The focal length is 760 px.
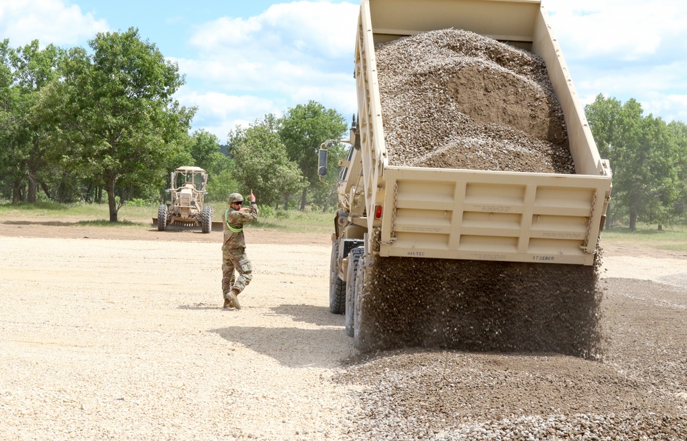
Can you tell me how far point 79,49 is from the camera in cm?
3550

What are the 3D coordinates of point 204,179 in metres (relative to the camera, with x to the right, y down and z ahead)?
(-5.23, -1.54, 28.50)

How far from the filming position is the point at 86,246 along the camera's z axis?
66.8 feet

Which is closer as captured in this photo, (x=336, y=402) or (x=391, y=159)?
(x=336, y=402)

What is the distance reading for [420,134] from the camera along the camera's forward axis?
754 cm

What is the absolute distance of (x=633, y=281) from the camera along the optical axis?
16.0 meters

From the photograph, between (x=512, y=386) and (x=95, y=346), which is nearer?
(x=512, y=386)

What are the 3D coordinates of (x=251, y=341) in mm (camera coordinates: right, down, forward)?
(-1009, 1317, 8281)

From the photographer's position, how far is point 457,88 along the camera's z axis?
26.3 feet

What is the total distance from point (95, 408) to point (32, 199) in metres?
45.5

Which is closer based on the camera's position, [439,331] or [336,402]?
[336,402]

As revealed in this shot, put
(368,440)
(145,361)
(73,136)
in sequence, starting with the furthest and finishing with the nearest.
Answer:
(73,136) > (145,361) > (368,440)

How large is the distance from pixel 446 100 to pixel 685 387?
3.56 m

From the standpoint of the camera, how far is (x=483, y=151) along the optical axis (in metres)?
7.28

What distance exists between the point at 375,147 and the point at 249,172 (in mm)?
31494

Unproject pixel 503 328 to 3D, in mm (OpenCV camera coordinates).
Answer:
(1518, 1017, 7172)

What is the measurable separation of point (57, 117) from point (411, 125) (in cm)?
2625

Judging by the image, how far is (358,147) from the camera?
9234mm

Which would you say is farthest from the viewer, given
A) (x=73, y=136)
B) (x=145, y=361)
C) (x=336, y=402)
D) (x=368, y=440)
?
(x=73, y=136)

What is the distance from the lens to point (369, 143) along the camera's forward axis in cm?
755

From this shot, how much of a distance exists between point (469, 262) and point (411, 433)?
2522 millimetres

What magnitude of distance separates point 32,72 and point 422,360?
54.2 metres

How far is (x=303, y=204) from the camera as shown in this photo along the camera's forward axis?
2601 inches
